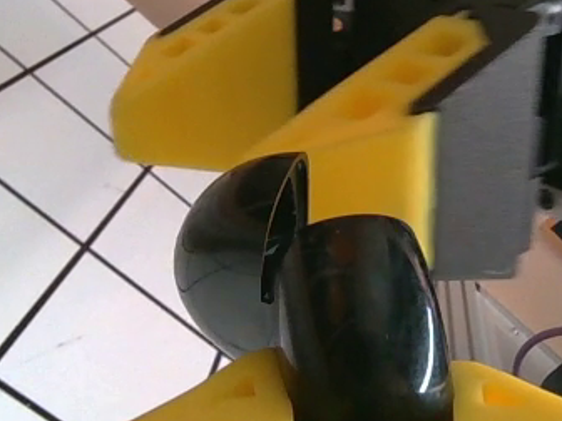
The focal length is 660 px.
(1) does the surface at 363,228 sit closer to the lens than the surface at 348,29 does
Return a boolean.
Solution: true
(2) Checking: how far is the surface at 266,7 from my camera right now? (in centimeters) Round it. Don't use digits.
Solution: eighteen centimetres
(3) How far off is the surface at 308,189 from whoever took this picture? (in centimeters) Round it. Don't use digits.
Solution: twelve centimetres
